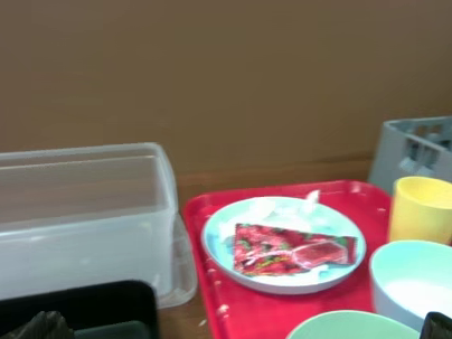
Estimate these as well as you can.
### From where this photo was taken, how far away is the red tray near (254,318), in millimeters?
Roughly 334 mm.

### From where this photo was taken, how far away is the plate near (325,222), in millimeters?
Roughly 468 mm.

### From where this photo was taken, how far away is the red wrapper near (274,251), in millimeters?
Roughly 380 mm.

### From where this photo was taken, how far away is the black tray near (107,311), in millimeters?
Roughly 315 mm.

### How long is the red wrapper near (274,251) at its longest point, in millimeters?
Around 130 mm, longest side.

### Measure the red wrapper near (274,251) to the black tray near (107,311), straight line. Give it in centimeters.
Close to 16.9 cm.

